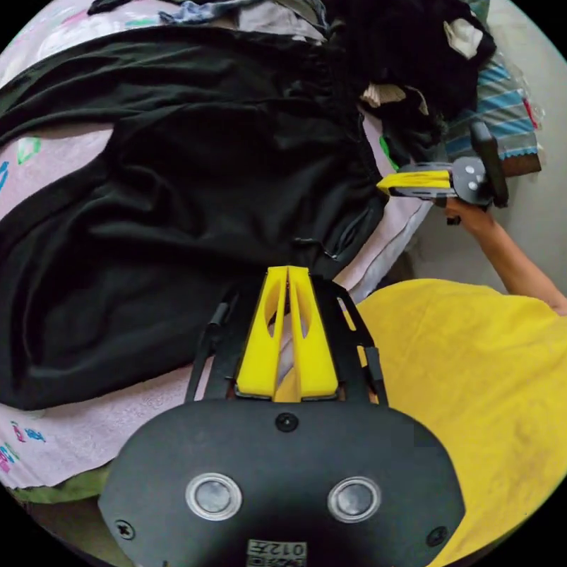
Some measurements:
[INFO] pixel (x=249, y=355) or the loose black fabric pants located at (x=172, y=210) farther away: loose black fabric pants located at (x=172, y=210)
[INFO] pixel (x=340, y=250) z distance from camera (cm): 31.5
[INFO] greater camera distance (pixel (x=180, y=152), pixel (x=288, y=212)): pixel (x=288, y=212)
